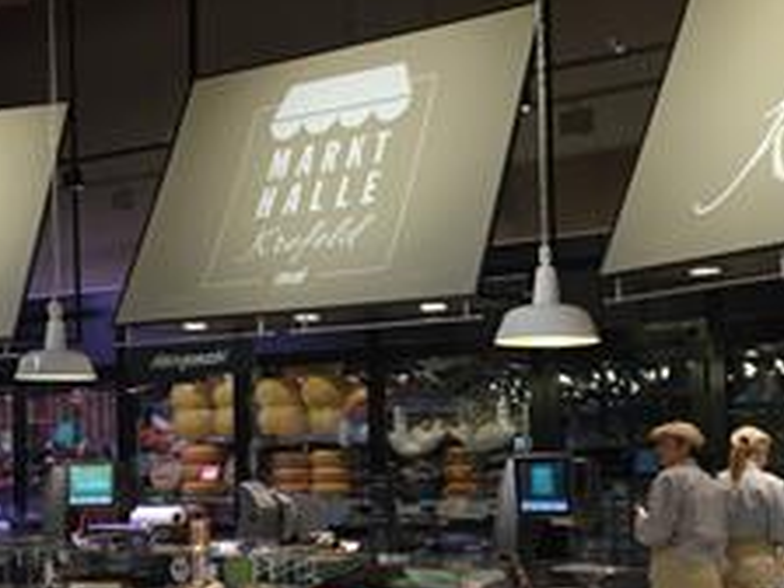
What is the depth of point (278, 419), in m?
10.914
